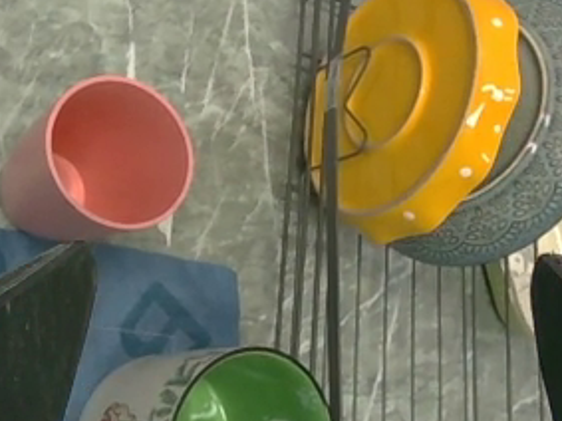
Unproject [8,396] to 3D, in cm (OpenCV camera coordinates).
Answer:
(-3.9, 2.7, 11.7)

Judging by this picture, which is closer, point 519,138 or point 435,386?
point 519,138

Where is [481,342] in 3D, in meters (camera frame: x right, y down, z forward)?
(0.180, 0.118, 0.692)

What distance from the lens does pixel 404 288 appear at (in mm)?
647

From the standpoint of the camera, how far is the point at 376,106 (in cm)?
52.7

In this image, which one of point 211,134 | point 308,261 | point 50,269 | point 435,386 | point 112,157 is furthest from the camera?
point 435,386

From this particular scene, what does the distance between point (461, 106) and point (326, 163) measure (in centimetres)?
9.7

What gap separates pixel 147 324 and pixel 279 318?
10.6cm

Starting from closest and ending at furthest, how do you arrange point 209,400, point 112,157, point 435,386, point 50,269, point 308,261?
point 50,269 → point 112,157 → point 209,400 → point 308,261 → point 435,386

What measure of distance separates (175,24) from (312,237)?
186mm

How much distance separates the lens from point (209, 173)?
0.55 m

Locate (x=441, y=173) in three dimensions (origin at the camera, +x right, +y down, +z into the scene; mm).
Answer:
(96, -22, 457)

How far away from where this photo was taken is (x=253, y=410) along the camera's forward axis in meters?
0.47

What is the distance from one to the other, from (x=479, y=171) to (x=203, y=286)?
0.20 m

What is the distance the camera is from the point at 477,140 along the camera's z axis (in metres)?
0.45

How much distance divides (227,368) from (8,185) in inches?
6.16

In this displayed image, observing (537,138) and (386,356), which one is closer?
(537,138)

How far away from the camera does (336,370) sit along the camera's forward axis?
18.04 inches

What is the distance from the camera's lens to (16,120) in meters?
0.47

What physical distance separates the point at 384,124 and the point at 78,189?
0.20 m

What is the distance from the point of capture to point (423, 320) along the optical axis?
652mm

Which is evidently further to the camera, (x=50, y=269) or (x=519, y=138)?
(x=519, y=138)

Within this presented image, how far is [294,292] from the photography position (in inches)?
22.64
